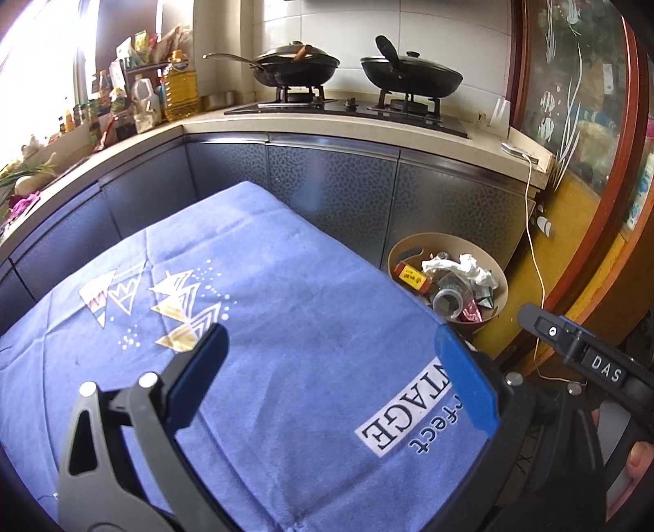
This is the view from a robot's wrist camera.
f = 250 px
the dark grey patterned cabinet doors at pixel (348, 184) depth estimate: 64 cm
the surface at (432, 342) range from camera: 24 cm
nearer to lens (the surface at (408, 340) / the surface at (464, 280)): The surface at (408, 340)
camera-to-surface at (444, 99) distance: 79 cm
